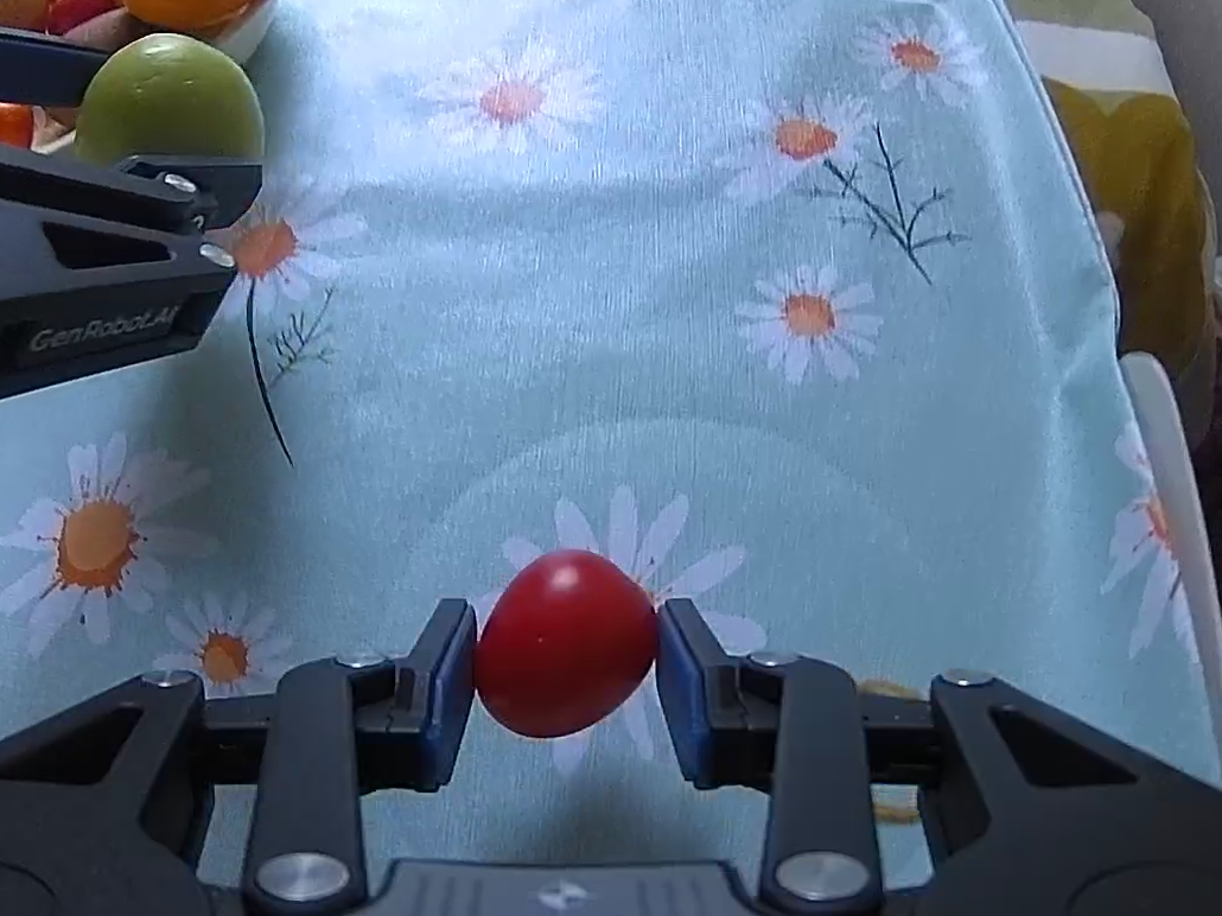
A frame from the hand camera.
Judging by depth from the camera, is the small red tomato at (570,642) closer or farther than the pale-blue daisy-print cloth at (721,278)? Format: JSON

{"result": "closer"}

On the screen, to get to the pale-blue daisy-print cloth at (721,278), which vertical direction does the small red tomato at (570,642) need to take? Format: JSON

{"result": "up"}

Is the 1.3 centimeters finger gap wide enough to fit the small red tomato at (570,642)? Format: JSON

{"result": false}

